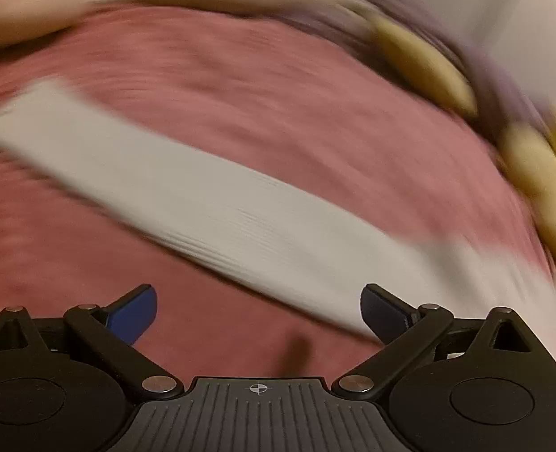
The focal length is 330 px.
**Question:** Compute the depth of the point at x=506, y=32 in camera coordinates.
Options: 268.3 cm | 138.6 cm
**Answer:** 138.6 cm

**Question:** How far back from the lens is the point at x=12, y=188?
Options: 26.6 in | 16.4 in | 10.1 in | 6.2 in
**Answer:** 6.2 in

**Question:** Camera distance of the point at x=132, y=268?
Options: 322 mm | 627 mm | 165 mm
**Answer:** 165 mm

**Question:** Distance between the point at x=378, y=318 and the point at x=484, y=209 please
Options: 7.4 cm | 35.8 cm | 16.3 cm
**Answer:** 35.8 cm

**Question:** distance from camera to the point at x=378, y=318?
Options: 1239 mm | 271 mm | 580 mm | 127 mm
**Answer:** 127 mm

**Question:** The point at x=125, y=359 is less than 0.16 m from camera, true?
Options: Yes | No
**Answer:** Yes

